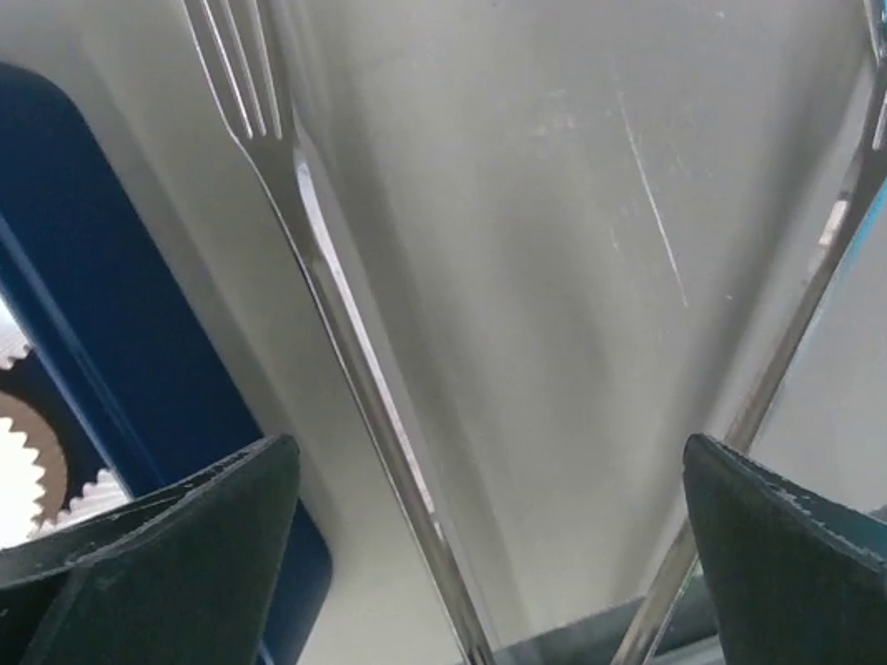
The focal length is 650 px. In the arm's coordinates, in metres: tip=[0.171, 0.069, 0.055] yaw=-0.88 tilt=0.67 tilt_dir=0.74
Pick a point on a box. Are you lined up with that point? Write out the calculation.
Box: pixel (107, 325)
Spot straight below the gripper: (497, 396)
Gap right in the image ≈ -0.089 m
Gap up in the image ≈ 0.027 m
Image right, in the arm's axes = (cos(yaw), sin(yaw)) = (cos(-0.88), sin(-0.88)) = (0.637, -0.771)
Image up, in the arm's axes = (-sin(yaw), cos(yaw)) = (0.771, 0.637)
Move = gap right * image right + gap up * image up = -0.089 * (0.637, -0.771) + 0.027 * (0.771, 0.637) = (-0.036, 0.086) m
Target = tip + move = (0.171, 0.069) + (-0.036, 0.086) = (0.135, 0.155) m
Length of the move = sqrt((-0.036)^2 + 0.086^2) = 0.093 m
Lined up (within 0.02 m)? 0.093 >= 0.02, so no
